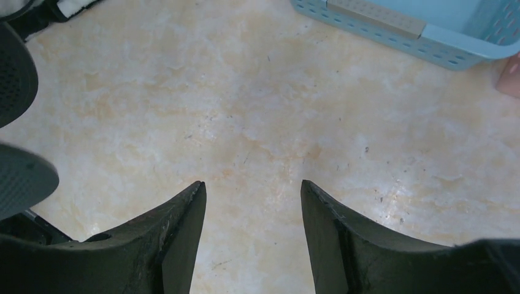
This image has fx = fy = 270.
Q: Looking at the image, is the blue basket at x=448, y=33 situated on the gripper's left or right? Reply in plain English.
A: Relative to the end effector, the blue basket at x=448, y=33 falls on the right.
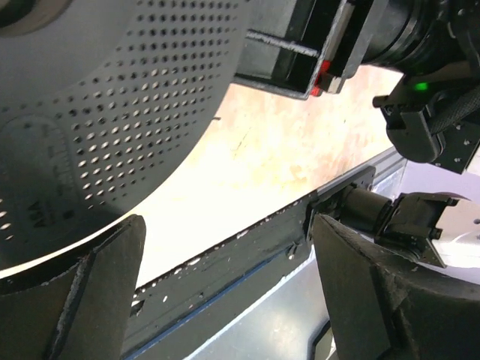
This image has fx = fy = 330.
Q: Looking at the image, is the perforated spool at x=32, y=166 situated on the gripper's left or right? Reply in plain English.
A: Relative to the end effector, the perforated spool at x=32, y=166 falls on the left.
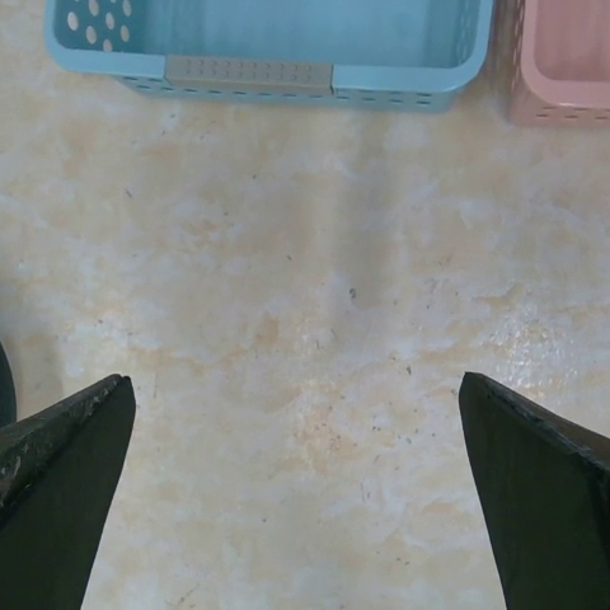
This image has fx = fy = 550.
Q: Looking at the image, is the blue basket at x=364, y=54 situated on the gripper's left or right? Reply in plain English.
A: Relative to the end effector, the blue basket at x=364, y=54 falls on the right.
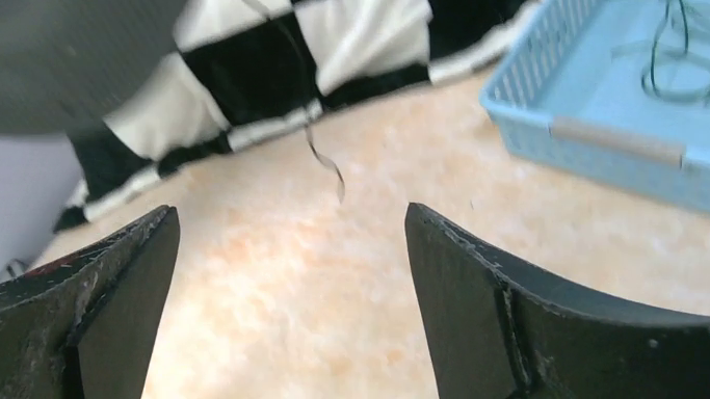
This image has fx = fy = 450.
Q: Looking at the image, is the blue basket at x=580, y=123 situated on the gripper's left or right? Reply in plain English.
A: Relative to the end effector, the blue basket at x=580, y=123 falls on the right.
